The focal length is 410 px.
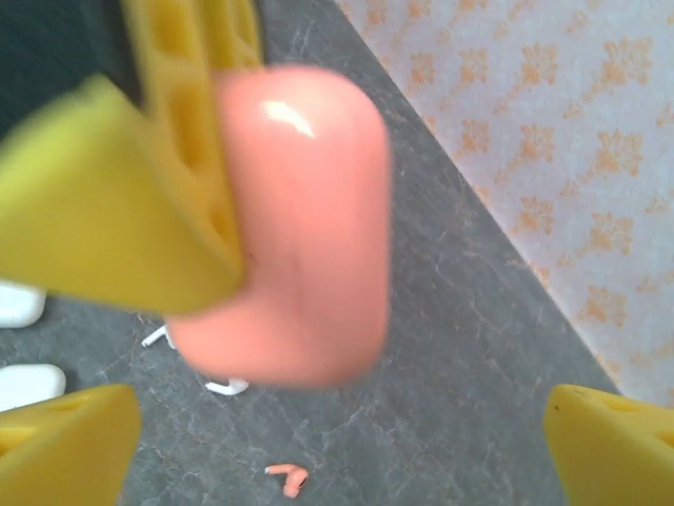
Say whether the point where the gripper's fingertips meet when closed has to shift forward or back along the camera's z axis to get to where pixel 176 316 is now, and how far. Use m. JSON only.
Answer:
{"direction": "back", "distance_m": 0.022}

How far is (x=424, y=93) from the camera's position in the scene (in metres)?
0.648

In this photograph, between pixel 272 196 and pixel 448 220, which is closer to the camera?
pixel 272 196

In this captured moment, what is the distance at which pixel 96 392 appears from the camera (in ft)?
0.277

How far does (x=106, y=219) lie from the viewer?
0.051 metres

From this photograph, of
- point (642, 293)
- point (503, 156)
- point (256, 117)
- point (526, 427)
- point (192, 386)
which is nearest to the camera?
point (256, 117)

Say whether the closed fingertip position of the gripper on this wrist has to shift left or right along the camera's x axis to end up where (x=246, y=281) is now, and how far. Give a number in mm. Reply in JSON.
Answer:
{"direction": "left", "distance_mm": 17}

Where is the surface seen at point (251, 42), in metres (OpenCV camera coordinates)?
(-0.019, -0.045, 0.088)

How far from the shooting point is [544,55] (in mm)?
495

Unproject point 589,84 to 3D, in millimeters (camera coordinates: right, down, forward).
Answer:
(284, -188, 466)

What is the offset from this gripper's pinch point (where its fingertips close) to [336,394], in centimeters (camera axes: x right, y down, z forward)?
(-0.5, 9.4, 27.2)

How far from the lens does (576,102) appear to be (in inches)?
18.92

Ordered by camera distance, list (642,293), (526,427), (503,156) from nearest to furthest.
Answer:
1. (526,427)
2. (642,293)
3. (503,156)

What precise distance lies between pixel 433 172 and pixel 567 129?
0.171 meters

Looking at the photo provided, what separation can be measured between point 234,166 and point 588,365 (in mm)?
563

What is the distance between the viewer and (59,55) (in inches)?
1.59

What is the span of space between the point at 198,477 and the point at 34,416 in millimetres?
263

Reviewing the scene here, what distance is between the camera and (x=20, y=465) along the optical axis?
0.061 metres

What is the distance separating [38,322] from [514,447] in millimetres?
435

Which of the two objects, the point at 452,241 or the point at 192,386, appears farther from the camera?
the point at 452,241

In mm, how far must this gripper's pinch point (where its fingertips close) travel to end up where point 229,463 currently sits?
262

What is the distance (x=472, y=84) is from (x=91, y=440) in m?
0.616

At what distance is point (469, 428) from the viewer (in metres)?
0.397

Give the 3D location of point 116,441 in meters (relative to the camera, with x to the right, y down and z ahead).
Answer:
(-0.047, 0.040, 0.085)

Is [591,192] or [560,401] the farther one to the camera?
[591,192]

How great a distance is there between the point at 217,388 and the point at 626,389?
50.1 cm

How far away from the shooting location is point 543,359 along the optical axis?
1.567ft
